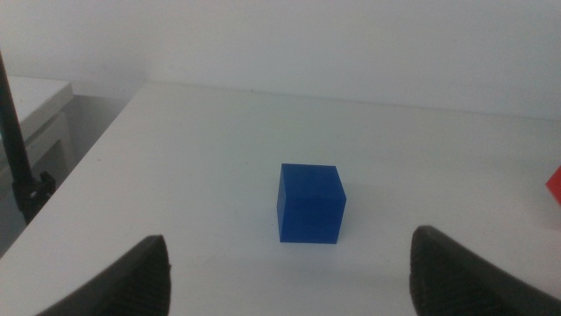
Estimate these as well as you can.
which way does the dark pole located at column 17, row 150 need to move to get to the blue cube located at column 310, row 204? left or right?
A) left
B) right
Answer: B)
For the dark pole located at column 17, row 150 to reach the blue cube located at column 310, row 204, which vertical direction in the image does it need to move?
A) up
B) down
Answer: B)
